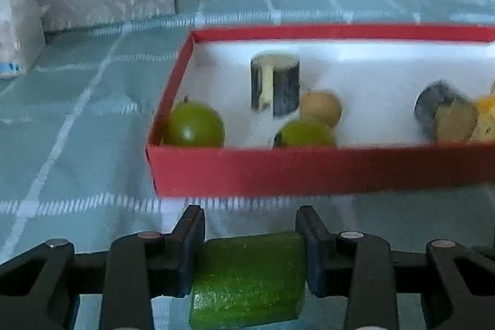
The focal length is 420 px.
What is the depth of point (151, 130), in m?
0.218
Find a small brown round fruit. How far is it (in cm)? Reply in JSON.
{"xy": [317, 104], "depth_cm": 26.3}
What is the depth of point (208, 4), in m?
0.560
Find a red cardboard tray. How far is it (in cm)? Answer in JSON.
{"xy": [376, 67], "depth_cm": 35.9}
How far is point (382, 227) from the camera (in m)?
0.199
